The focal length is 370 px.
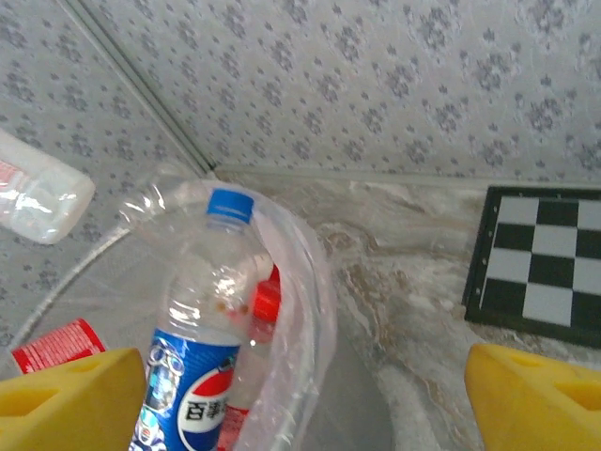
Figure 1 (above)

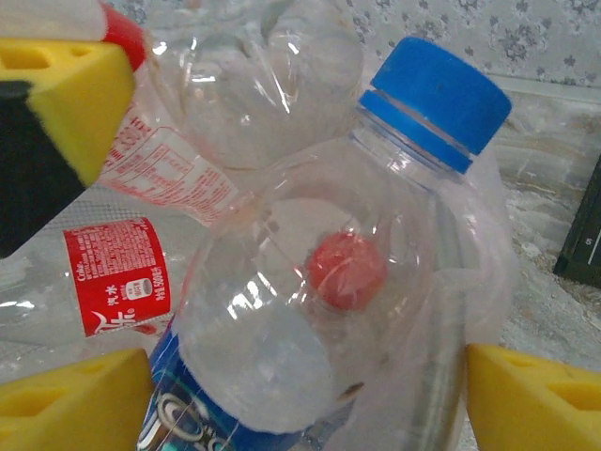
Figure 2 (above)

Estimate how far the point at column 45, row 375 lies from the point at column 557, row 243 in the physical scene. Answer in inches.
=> 15.9 inches.
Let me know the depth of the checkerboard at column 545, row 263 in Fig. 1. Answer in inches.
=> 15.6 inches.
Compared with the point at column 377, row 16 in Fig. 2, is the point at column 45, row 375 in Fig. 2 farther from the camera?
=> Nope.
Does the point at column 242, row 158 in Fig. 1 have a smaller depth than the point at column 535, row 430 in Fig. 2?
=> Nope.
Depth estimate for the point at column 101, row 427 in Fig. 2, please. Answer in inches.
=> 2.9 inches.
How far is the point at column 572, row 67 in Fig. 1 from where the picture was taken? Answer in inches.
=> 15.5 inches.
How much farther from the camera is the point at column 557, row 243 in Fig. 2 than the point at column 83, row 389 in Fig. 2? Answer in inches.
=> 11.0 inches.
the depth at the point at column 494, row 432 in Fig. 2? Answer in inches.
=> 3.1 inches.
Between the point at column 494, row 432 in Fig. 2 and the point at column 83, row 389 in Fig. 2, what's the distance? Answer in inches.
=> 3.3 inches.
